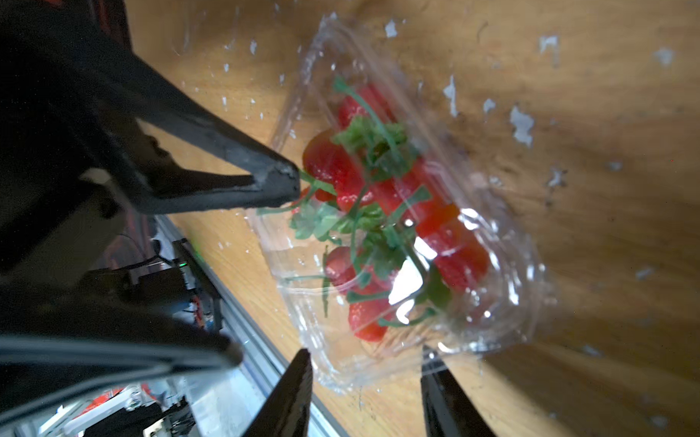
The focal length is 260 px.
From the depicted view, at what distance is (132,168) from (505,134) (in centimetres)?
12.9

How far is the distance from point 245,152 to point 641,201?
0.109 m

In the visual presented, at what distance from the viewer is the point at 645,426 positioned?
6.7 centimetres

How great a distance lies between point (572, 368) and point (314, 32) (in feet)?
0.537

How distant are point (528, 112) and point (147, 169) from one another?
132mm

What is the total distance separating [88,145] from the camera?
0.092 meters

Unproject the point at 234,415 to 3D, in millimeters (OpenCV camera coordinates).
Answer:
(-167, 267, 376)

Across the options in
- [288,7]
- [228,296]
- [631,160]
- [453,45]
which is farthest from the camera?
[228,296]

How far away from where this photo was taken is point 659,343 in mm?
62

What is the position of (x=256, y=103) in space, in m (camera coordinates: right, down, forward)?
(-0.066, -0.076, 0.182)

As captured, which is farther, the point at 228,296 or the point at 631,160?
the point at 228,296

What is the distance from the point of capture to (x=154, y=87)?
8.0 centimetres

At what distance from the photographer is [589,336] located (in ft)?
0.235

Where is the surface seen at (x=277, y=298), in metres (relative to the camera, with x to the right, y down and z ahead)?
(-0.060, 0.062, 0.215)

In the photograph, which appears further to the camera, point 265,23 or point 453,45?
point 265,23

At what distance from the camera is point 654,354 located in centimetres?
6.3

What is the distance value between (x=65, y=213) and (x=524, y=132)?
0.147 m

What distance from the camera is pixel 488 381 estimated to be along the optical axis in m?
0.096

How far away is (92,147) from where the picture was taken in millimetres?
92

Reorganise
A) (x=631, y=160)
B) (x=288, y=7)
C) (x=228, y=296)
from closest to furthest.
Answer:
(x=631, y=160)
(x=288, y=7)
(x=228, y=296)

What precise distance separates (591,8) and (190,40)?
304 millimetres

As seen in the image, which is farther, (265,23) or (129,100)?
(265,23)

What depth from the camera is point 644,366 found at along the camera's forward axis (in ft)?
0.212
